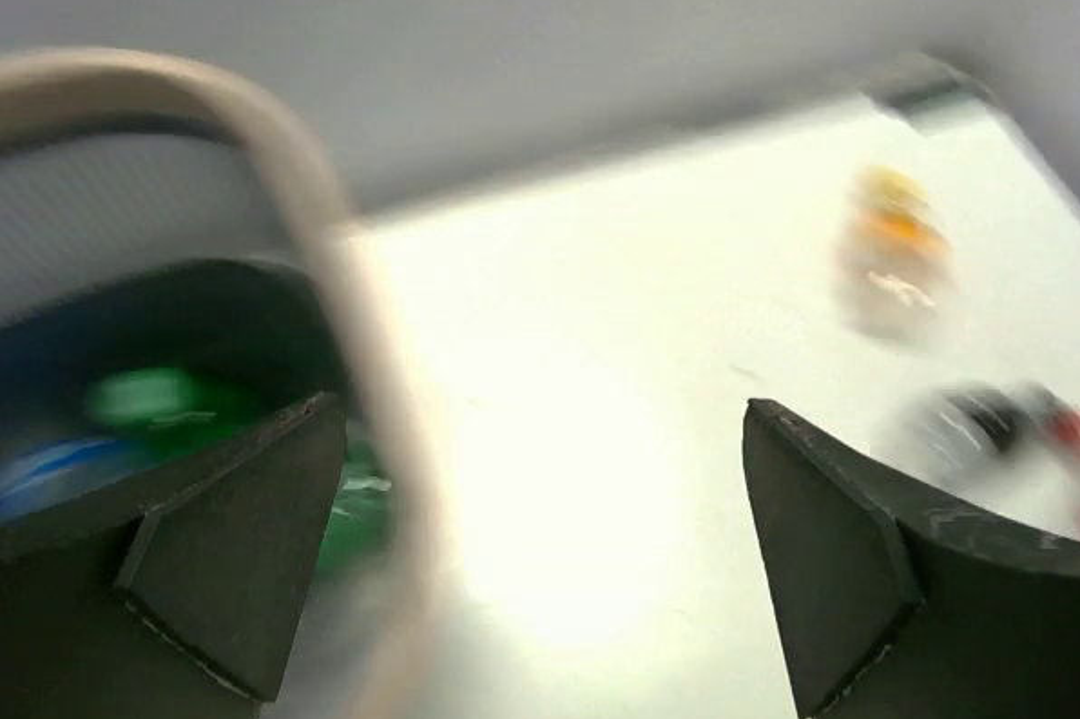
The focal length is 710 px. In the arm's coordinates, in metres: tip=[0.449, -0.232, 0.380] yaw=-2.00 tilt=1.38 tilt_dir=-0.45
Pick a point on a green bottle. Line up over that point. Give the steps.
Green bottle: at (154, 402)
Going straight down, the gripper lands at: (494, 615)
Gap right in the picture ≈ -0.176 m
Gap up in the picture ≈ 0.078 m
Picture right, in the arm's axes = (cos(yaw), sin(yaw)) = (cos(-2.00), sin(-2.00)) = (-0.416, -0.909)
Picture up, in the arm's axes = (-sin(yaw), cos(yaw)) = (0.909, -0.416)
Move = gap right × picture right + gap up × picture up = -0.176 × (-0.416, -0.909) + 0.078 × (0.909, -0.416) = (0.144, 0.128) m
New position = tip + move = (0.449, -0.232) + (0.144, 0.128) = (0.593, -0.104) m
Length of the move = √(0.144² + 0.128²) = 0.193 m
Already lined up (within 0.02 m)? 0.193 ≥ 0.02, so no
